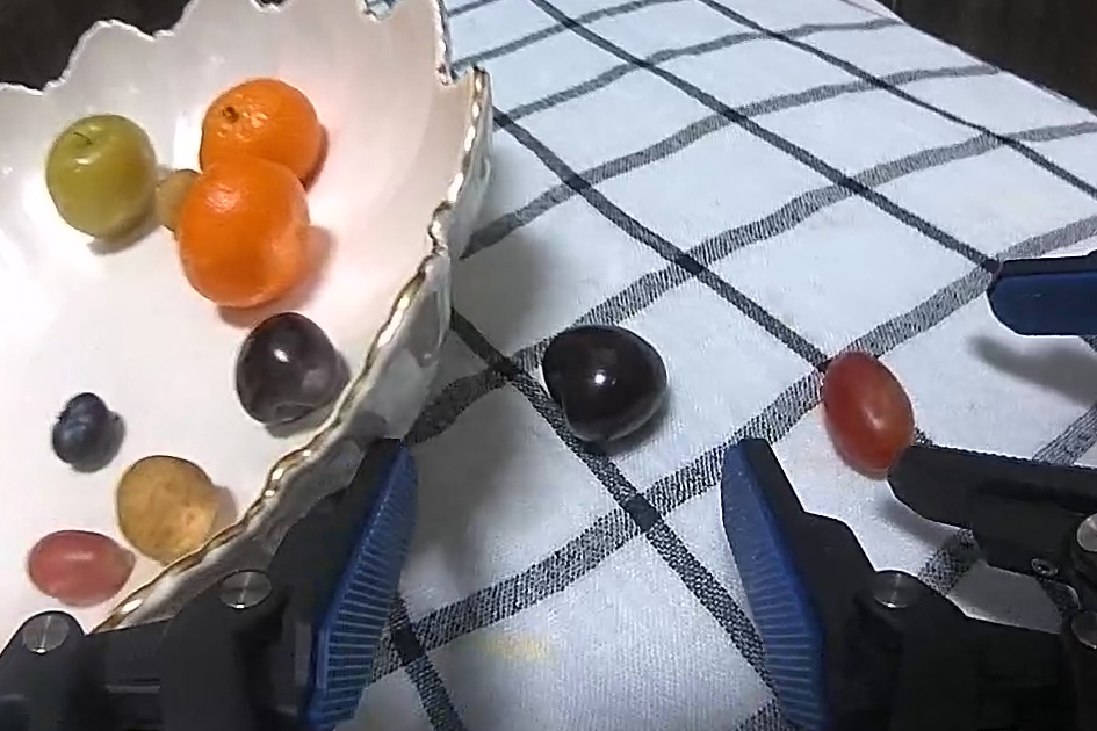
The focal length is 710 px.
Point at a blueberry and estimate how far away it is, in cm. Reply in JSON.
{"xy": [84, 438], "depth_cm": 16.0}
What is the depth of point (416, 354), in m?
0.118
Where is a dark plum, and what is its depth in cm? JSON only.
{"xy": [606, 375], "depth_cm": 15.5}
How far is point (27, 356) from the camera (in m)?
0.207
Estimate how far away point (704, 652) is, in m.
0.125
